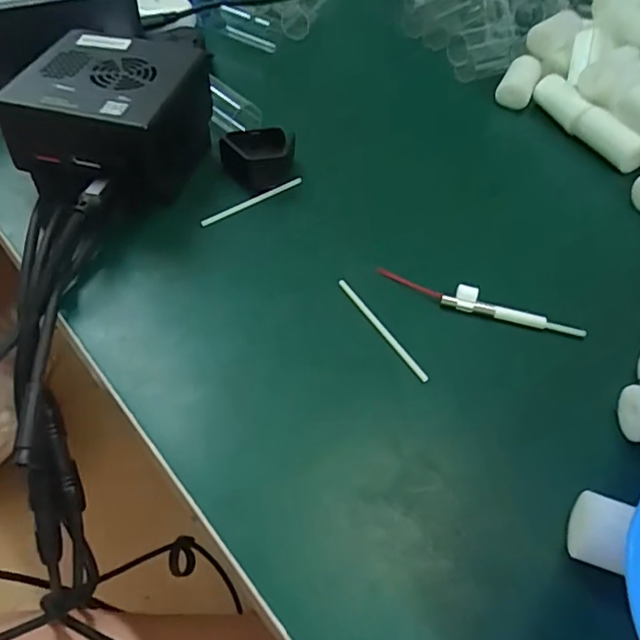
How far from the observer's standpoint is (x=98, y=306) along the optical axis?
255mm

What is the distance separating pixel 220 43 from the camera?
0.393m

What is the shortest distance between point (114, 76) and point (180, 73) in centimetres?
3.0

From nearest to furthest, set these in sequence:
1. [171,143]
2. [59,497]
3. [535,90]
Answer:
[59,497] → [171,143] → [535,90]

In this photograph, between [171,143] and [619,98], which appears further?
[619,98]

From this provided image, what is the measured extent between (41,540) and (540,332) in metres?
0.238

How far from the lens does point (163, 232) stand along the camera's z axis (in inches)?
10.43

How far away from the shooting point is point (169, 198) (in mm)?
278

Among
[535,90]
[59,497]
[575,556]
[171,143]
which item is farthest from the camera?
[535,90]

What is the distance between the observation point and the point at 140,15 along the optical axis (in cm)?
38.1

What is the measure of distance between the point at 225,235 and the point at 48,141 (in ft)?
0.288

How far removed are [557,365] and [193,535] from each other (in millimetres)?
417

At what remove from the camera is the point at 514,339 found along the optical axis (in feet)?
0.808

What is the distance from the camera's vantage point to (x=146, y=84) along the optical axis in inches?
10.20

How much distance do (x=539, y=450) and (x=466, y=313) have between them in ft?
0.251

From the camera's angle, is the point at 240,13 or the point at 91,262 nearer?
the point at 91,262

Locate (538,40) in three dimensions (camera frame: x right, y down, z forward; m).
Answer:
(0.142, -0.182, 0.367)

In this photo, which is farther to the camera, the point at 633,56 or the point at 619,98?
the point at 633,56

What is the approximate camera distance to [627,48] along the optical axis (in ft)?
1.247

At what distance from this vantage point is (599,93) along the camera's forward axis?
0.335m

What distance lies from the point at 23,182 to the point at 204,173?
9.3cm

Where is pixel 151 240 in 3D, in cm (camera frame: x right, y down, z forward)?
(-7.8, -3.7, 26.1)

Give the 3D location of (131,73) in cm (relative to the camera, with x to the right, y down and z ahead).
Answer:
(-8.9, -11.7, 26.7)
